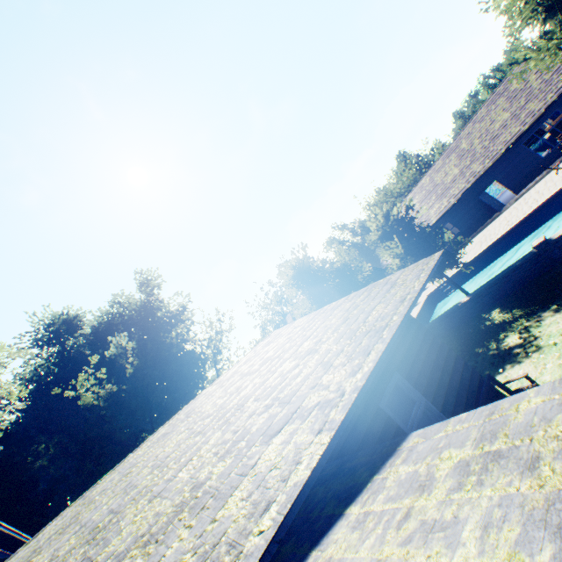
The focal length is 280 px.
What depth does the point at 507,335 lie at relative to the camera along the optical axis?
8859 millimetres

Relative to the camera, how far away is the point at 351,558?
1.70 m

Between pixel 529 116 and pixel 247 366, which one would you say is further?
pixel 529 116

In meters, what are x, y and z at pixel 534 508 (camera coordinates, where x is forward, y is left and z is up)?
(1.16, -1.04, -0.94)

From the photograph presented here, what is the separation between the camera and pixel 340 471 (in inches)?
130

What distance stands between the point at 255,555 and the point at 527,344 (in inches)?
353

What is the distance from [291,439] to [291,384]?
1.67m

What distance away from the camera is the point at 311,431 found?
322cm

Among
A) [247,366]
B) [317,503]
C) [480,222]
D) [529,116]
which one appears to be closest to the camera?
[317,503]

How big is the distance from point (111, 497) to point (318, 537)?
539 cm

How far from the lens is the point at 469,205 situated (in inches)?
1073

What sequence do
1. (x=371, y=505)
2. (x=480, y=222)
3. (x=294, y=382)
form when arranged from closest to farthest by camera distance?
(x=371, y=505), (x=294, y=382), (x=480, y=222)

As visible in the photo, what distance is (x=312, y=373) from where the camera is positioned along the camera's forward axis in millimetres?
4859

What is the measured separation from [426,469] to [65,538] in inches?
260

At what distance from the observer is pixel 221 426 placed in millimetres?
5289

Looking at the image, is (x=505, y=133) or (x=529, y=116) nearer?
(x=529, y=116)

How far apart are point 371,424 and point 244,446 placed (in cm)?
241

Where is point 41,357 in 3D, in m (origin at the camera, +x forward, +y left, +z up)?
(43.34, 36.91, -11.85)

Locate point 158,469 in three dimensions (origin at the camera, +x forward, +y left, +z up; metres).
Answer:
(5.30, 2.31, -3.55)

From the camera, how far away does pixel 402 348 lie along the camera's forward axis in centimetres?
661

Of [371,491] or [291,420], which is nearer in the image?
[371,491]

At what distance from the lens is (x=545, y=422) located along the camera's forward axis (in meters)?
1.57

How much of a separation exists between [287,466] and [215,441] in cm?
238
